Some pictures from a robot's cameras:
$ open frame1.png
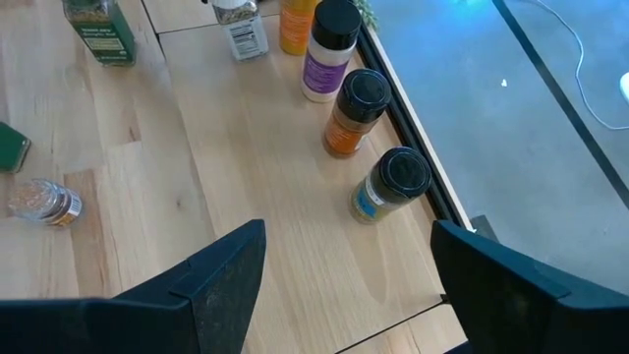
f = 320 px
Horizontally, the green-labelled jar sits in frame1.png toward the left.
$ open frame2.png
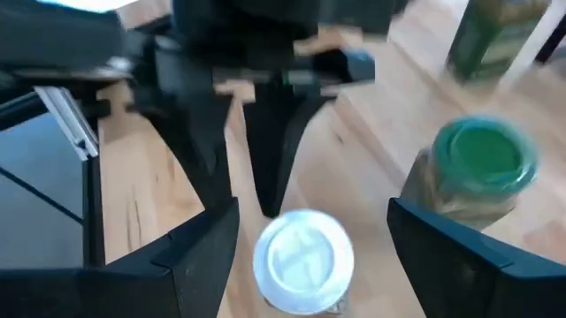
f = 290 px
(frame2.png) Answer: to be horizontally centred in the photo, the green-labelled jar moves left.
